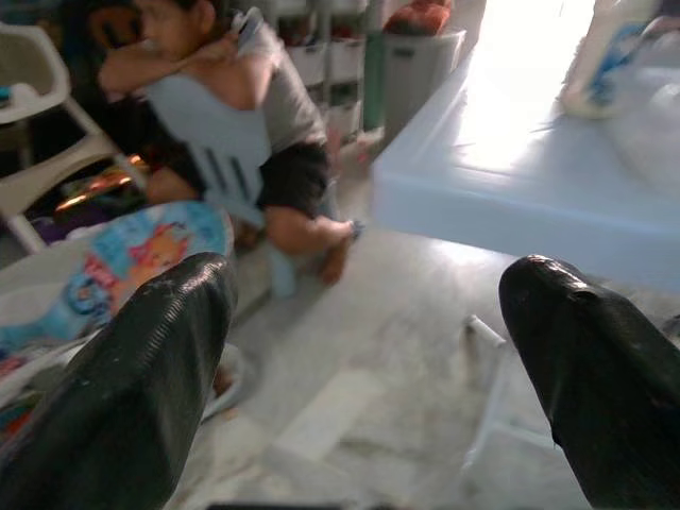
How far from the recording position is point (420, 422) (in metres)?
0.927

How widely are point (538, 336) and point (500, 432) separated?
0.941 meters

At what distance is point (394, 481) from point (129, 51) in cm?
103.1

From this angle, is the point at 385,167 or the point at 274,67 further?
the point at 274,67

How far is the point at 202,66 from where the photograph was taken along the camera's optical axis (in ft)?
2.804

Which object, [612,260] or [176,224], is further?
[176,224]

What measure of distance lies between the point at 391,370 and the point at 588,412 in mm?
999

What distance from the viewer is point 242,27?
872 millimetres

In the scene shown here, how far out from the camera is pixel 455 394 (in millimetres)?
983

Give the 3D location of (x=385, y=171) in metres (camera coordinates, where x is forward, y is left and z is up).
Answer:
(0.289, -0.030, 0.058)

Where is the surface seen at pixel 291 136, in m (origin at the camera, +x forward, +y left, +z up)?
(1.091, 0.125, 0.308)

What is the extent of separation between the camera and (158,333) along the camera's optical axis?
0.065m

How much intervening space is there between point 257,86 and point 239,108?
0.058m

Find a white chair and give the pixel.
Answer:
(43, 139)

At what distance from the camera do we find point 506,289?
0.101 metres

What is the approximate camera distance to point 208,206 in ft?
3.090

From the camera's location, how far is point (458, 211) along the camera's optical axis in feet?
0.910

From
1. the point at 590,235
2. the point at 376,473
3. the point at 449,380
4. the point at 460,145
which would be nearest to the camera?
the point at 590,235
